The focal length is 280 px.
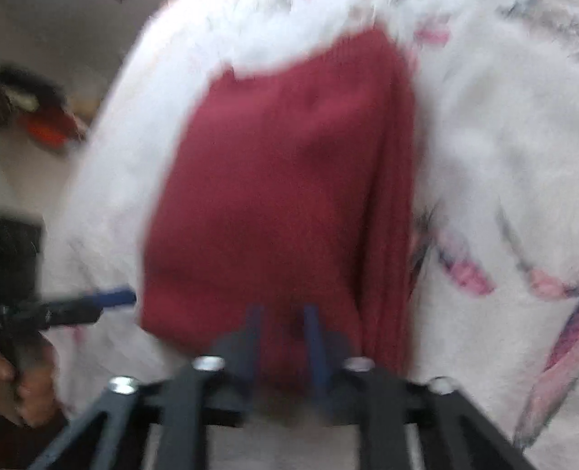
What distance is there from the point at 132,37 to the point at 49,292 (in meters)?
2.046

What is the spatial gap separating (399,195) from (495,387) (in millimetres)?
132

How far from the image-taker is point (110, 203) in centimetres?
43.1

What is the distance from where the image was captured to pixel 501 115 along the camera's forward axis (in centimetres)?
14.2

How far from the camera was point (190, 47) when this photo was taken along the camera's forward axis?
1.701 feet

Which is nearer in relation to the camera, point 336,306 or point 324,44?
point 336,306

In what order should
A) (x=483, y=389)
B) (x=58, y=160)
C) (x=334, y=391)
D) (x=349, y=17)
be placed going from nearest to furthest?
1. (x=334, y=391)
2. (x=483, y=389)
3. (x=349, y=17)
4. (x=58, y=160)

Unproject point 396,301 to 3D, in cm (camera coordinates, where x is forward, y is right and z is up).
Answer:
(15.0, 6.2, -3.8)

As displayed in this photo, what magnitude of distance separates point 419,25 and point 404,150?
6.62 inches

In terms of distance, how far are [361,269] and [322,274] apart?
2.5 cm

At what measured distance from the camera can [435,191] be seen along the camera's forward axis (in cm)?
16.0

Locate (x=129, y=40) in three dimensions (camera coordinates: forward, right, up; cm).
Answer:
(155.7, -125.4, 156.0)

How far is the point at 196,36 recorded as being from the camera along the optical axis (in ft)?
1.747

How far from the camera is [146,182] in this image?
376 mm

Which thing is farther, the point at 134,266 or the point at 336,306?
the point at 134,266

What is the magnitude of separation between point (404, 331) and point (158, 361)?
0.240 meters

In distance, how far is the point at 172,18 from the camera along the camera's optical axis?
0.698 metres

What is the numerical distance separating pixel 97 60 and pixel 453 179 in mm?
2765

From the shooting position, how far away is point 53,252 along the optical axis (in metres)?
0.627

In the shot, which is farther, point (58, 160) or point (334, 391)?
point (58, 160)

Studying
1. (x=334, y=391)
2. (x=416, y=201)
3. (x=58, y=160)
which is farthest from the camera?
(x=58, y=160)

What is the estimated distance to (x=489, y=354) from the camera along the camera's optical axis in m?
0.116

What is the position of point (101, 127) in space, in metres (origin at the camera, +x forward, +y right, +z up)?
(0.672, -0.570, 0.331)
